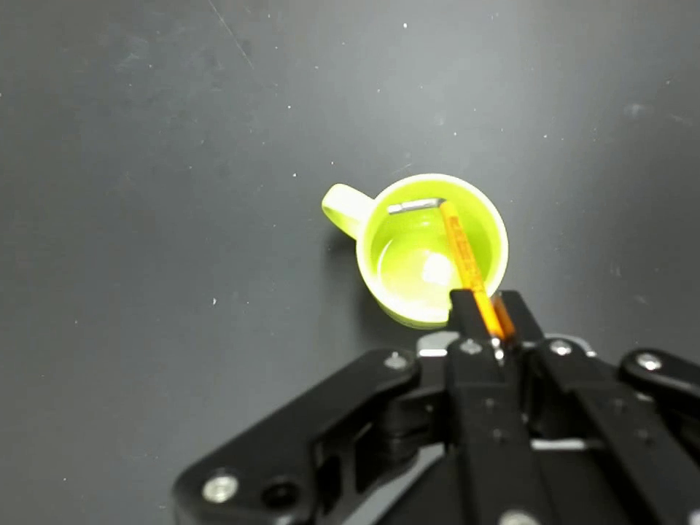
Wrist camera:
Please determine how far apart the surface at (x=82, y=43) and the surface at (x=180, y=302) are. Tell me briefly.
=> Close to 23.4 centimetres.
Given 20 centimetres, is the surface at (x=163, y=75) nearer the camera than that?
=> no
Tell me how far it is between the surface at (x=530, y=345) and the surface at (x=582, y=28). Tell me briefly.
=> Somewhere around 38.0 centimetres.
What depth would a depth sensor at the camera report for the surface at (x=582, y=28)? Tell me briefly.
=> Maybe 41.6 centimetres.
